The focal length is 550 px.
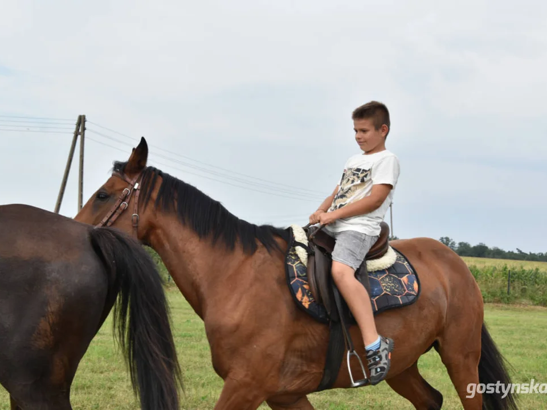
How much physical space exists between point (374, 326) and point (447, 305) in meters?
0.93

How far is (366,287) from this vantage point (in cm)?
386

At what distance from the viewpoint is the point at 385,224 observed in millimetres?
4217

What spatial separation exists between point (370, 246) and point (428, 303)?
0.69 meters

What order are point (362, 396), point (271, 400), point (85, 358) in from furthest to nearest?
1. point (85, 358)
2. point (362, 396)
3. point (271, 400)

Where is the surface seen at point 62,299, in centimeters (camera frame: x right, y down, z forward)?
(-126, 57, 328)

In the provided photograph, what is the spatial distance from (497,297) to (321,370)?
21.4 meters

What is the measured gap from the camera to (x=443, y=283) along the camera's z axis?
436 cm

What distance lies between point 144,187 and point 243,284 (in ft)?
3.43

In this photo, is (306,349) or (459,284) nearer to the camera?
(306,349)

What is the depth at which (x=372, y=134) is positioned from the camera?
159 inches

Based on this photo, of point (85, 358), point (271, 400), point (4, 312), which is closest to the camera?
point (4, 312)

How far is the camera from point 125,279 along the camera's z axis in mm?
3671

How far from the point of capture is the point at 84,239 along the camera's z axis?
11.7ft

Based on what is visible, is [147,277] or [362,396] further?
[362,396]

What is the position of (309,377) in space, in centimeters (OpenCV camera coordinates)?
(24, 117, 372)

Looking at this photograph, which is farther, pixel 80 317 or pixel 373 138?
pixel 373 138

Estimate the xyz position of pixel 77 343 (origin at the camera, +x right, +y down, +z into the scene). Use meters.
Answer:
(-1.21, 0.86, 3.38)

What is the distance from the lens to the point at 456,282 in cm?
446

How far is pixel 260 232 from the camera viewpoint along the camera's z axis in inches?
160

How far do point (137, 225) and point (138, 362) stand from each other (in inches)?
38.1

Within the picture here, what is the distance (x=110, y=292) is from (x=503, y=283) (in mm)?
23147

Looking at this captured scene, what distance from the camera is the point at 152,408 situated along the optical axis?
345cm
